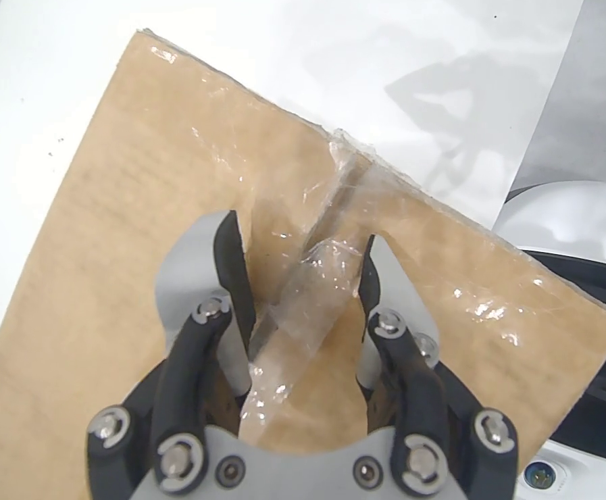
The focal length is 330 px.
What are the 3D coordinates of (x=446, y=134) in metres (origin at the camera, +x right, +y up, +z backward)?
(0.124, 0.100, -0.275)

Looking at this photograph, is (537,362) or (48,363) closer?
(537,362)

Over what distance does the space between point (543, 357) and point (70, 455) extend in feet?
0.738

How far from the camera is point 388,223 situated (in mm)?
124

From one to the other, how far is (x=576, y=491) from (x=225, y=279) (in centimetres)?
73.6

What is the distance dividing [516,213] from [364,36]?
0.452 meters

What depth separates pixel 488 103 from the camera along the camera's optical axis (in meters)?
0.267

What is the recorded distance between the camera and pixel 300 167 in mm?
129

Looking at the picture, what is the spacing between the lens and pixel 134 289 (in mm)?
146

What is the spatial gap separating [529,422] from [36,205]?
1.513 ft

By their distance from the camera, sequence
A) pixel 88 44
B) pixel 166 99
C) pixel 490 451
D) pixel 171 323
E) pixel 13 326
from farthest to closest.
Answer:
pixel 88 44, pixel 13 326, pixel 166 99, pixel 171 323, pixel 490 451

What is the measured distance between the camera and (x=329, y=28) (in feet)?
0.933

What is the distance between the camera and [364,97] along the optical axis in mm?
284

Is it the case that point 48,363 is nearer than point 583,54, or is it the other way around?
point 48,363

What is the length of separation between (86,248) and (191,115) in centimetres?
8.0

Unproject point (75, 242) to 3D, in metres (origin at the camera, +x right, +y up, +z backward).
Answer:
(-0.109, 0.004, -0.150)

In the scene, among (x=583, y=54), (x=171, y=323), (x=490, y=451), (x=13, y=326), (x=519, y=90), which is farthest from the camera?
(x=583, y=54)

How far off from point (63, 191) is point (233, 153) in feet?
0.288

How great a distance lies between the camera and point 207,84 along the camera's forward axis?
0.135 m

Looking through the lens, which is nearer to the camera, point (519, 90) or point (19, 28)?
point (519, 90)

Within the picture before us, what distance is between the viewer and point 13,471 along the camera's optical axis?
0.168 meters

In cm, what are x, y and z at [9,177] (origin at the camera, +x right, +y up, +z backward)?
(-33.7, 8.3, -34.9)

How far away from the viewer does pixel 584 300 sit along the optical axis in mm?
115
